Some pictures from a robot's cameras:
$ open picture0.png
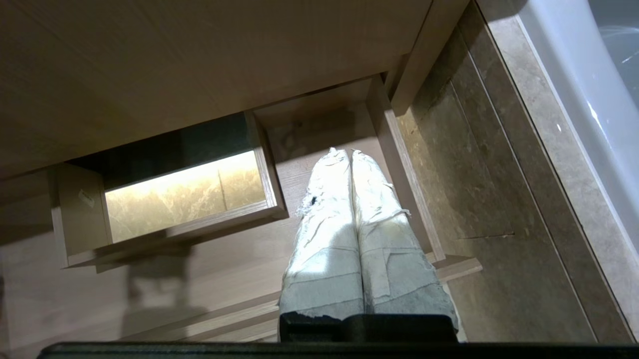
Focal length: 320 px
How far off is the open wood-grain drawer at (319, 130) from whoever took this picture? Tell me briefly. 73.4cm.
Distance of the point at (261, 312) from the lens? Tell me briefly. The camera is 56.5cm from the point at (261, 312).
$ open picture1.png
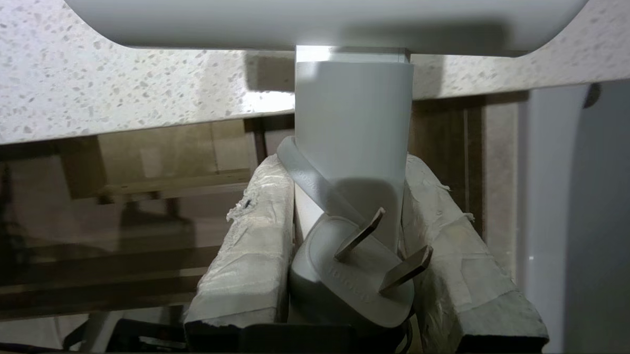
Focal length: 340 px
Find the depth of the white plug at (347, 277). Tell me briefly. The white plug at (347, 277) sits about 8.8cm away.
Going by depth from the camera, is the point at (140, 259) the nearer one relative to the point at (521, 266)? Nope.
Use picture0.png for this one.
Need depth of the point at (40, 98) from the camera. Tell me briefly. 36.6cm.
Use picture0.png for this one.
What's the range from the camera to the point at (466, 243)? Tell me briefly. The depth is 70.2cm.
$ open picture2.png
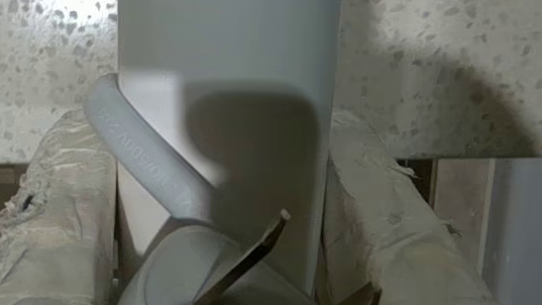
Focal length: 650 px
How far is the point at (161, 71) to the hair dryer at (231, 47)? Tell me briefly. Close to 1.2cm.
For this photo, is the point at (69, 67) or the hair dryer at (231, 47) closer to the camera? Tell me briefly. The hair dryer at (231, 47) is closer.
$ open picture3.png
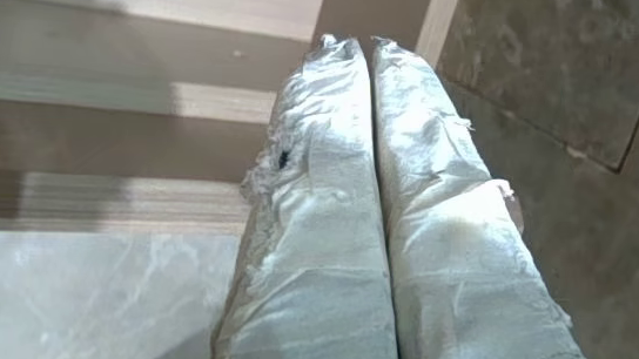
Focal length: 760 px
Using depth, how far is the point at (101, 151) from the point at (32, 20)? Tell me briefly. Close to 12.4cm.
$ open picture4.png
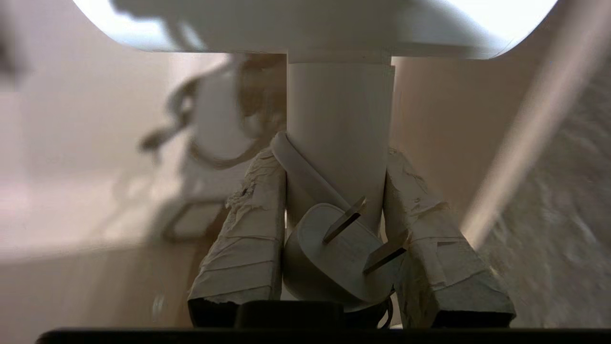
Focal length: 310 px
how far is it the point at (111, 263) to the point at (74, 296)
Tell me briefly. Best guess: 3.2cm.
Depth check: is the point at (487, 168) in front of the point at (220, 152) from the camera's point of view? Yep.
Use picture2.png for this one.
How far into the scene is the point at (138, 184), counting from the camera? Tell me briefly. Somewhere near 10.7cm.
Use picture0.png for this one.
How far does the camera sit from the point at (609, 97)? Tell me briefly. About 38.4cm from the camera.
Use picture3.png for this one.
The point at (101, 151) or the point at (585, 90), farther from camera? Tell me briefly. The farther one is the point at (585, 90).
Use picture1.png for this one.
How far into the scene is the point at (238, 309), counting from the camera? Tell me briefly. 7.3cm, roughly.
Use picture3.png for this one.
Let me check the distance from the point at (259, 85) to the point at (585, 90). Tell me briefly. Approximately 19.6cm.
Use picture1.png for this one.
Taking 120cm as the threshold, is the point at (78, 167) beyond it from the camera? Nope.
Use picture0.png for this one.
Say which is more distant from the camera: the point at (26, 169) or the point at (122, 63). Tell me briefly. The more distant is the point at (26, 169).
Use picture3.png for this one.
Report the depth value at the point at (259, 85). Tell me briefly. Somewhere near 44.4cm.
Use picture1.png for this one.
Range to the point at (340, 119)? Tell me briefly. 10.4cm or so.
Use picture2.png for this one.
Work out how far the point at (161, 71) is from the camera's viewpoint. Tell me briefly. Somewhere near 10.4cm.
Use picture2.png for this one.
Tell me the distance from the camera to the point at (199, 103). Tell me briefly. About 10.4cm from the camera.
